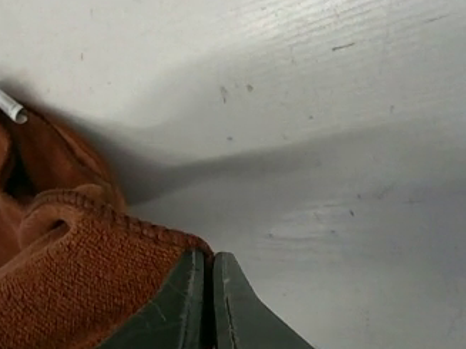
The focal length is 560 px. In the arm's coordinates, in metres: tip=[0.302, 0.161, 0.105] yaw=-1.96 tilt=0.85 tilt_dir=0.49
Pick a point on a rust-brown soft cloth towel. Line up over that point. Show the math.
Rust-brown soft cloth towel: at (76, 267)
Where the gripper would land: (377, 176)
Offset right in the image ~ -0.030 m
Offset up in the image ~ -0.003 m
Image right, in the arm's axes = (cos(yaw), sin(yaw)) = (cos(-1.96), sin(-1.96)) = (-0.379, -0.925)
Image up, in the arm's axes = (-sin(yaw), cos(yaw)) = (0.925, -0.379)
Move = offset right * image right + offset up * image up = -0.030 * (-0.379, -0.925) + (-0.003) * (0.925, -0.379) = (0.009, 0.029) m
Goal = tip + move = (0.302, 0.161) + (0.009, 0.029) = (0.311, 0.190) m
Distance to move = sqrt(0.009**2 + 0.029**2) = 0.030 m
Lined up before the move (within 0.02 m)? 0.030 >= 0.02, so no
